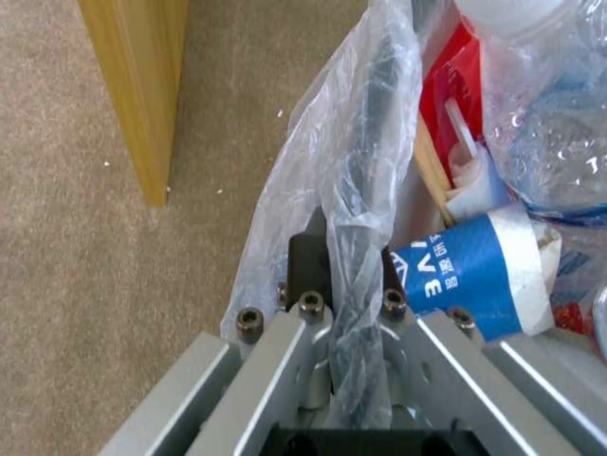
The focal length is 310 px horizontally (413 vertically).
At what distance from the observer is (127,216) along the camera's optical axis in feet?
1.364

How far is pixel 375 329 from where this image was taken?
3.82 inches

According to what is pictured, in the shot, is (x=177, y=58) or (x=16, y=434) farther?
(x=177, y=58)

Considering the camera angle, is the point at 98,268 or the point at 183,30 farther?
the point at 183,30

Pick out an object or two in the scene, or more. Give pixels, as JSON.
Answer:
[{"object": "bottle", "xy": [544, 139]}, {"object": "cup", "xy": [468, 273]}]

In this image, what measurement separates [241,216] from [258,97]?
0.175 m

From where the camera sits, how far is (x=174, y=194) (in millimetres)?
442

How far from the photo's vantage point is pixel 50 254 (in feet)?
1.243

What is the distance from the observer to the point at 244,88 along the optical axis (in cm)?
53.2

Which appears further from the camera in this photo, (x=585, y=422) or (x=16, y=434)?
(x=16, y=434)

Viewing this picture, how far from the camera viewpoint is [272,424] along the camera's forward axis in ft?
0.229

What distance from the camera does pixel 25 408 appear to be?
0.327 meters

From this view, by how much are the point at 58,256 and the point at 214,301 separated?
0.195 m

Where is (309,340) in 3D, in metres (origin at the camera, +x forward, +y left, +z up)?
(0.091, -0.002, -0.024)

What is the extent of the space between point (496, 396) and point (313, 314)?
1.93 inches

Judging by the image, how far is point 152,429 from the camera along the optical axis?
6.1 centimetres

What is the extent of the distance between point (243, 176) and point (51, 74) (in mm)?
307

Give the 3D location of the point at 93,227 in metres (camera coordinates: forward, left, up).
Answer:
(0.401, 0.274, 0.004)
